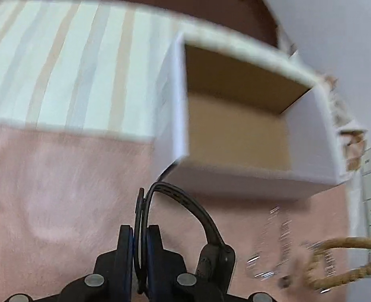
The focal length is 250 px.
[request] What's farther from the viewpoint: the black smartwatch at (x=217, y=258) or the point at (x=127, y=58)?
[reply] the point at (x=127, y=58)
[request] Of the two, the point at (x=319, y=160) and the point at (x=80, y=284), which is closest to the camera?
[reply] the point at (x=80, y=284)
[request] Find the depth of the point at (x=68, y=204).
[reply] 17.7 cm
